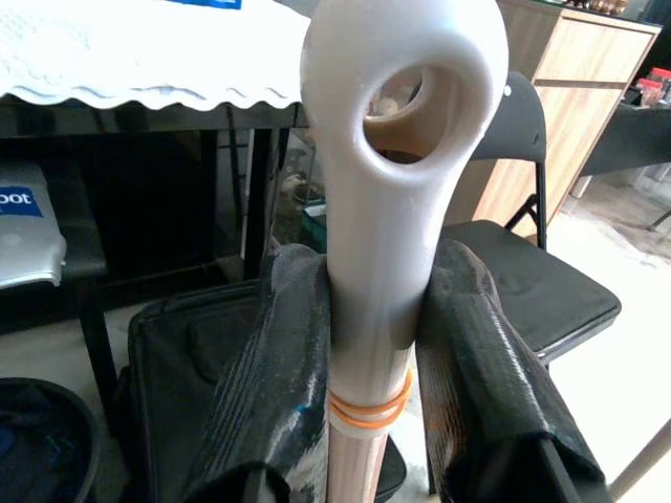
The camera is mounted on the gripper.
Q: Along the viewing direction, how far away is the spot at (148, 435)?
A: approx. 23.6 in
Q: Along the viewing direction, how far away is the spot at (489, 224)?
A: approx. 39.7 in
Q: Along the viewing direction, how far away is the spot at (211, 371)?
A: approx. 28.6 in
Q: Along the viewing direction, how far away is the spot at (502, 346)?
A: approx. 2.5 in
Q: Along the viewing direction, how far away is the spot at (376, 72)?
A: approx. 2.3 in
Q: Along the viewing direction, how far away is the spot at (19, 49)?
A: approx. 16.9 in
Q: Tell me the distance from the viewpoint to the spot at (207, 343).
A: approx. 30.8 in
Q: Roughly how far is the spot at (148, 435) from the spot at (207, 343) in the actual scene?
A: approx. 8.1 in
